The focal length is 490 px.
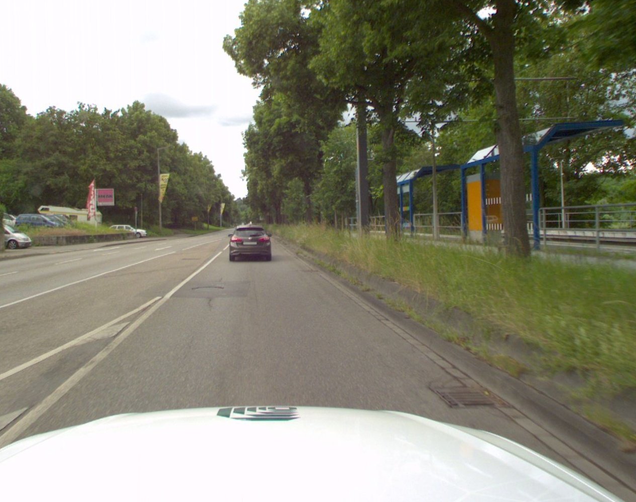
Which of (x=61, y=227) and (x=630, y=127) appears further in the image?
(x=61, y=227)

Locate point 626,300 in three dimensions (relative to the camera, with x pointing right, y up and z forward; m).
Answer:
(2.87, -0.45, 5.16)

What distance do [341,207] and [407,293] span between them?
16909mm

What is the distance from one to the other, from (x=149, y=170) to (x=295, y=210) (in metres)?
25.5

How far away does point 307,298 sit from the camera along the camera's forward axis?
33.3 feet

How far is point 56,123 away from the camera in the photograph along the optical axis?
55368mm

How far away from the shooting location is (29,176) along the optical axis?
5251 centimetres

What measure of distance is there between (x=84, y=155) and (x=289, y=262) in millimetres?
47190

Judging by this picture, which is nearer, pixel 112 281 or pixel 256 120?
pixel 112 281

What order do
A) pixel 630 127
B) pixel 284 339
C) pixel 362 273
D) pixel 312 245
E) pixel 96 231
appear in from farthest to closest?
1. pixel 96 231
2. pixel 630 127
3. pixel 312 245
4. pixel 362 273
5. pixel 284 339

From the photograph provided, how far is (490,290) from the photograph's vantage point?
20.8 ft

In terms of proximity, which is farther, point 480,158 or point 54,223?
point 54,223

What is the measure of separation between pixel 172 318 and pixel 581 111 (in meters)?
26.3

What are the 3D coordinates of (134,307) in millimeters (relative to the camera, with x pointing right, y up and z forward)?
(-3399, -1033, 8645)

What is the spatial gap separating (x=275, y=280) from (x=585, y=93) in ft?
72.2

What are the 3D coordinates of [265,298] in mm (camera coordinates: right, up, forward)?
(-1133, -953, 9936)

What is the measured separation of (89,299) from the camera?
376 inches

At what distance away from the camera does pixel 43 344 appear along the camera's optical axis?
230 inches

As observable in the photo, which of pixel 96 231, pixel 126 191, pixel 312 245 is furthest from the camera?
pixel 126 191

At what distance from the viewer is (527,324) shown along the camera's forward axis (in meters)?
5.32

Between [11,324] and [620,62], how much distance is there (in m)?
8.72

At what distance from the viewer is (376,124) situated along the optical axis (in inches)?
707

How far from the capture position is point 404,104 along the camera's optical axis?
10.8 metres
